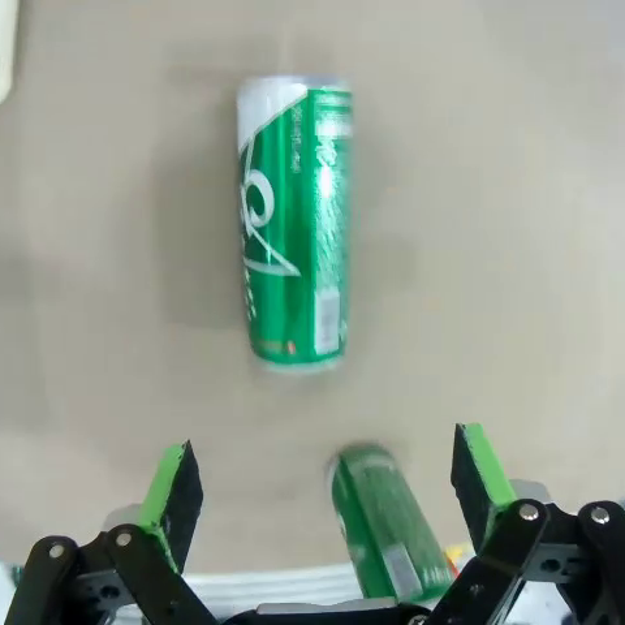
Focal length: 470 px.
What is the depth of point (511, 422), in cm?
34.4
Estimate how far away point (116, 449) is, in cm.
28.4
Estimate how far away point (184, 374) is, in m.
0.273
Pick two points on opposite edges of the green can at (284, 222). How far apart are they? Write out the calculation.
Real size ~ 4.8 cm
Endpoints: (242, 222), (348, 222)
Size in pixels = 348 - 242 = 106 px
